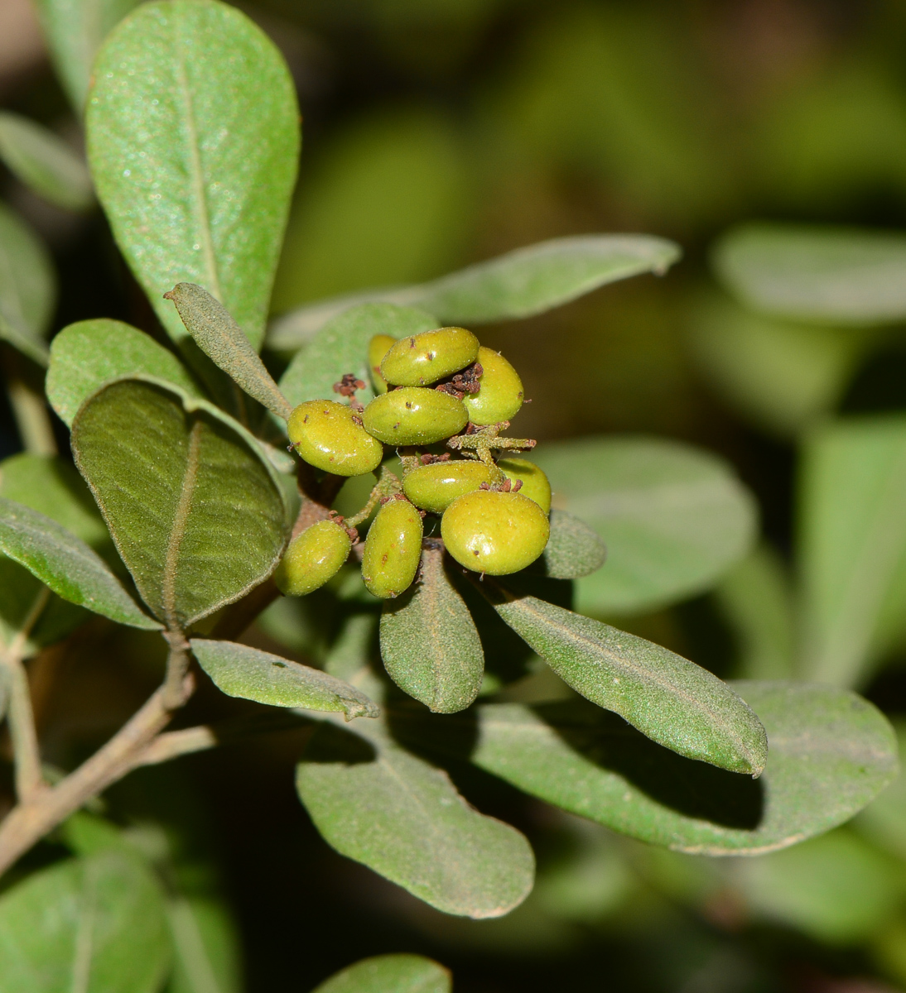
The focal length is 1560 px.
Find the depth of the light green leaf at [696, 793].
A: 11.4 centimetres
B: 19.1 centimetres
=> A
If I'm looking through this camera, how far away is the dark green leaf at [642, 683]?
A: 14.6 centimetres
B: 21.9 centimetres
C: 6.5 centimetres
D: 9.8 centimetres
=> D
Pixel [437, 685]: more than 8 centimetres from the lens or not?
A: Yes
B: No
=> A
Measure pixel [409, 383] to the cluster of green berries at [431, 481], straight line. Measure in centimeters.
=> 0.7 centimetres.
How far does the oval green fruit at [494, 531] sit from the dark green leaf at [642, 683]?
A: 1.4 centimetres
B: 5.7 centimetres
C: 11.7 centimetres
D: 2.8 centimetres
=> A
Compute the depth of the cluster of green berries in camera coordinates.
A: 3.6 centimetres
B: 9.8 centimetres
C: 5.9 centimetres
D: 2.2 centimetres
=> B
